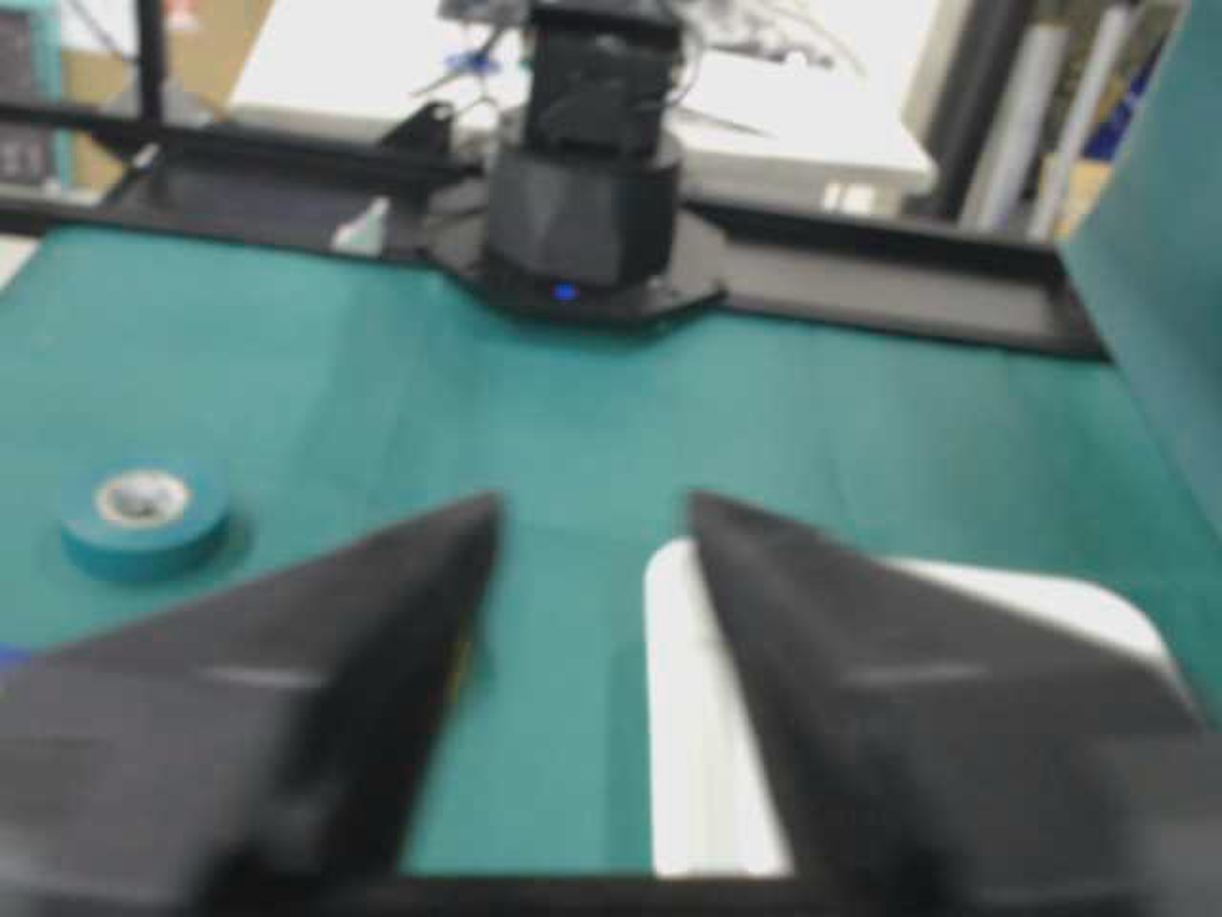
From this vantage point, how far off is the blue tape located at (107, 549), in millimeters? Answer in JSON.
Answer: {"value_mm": 512}
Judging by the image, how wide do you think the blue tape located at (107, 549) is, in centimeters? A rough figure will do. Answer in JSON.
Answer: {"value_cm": 7}
